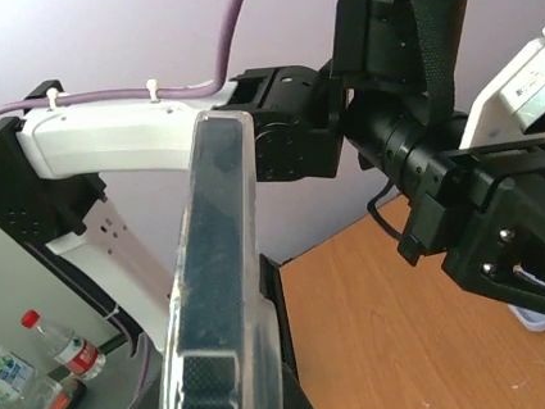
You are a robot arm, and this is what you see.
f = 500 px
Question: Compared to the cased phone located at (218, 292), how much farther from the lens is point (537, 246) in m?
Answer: Approx. 0.19 m

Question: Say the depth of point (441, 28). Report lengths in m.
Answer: Approx. 0.27 m

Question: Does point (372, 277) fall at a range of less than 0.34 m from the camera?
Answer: No

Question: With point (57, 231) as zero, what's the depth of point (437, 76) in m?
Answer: Approx. -0.14 m

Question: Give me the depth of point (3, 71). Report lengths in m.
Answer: Approx. 0.70 m

